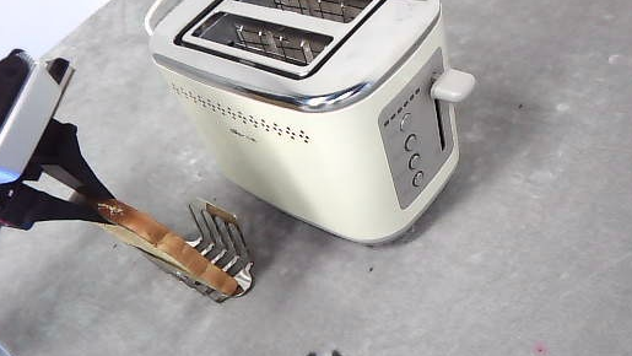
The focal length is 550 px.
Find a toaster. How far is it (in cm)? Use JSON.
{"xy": [312, 77], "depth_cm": 38.2}
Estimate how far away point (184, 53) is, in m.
0.453
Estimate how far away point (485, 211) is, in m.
0.501
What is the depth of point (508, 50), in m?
0.616
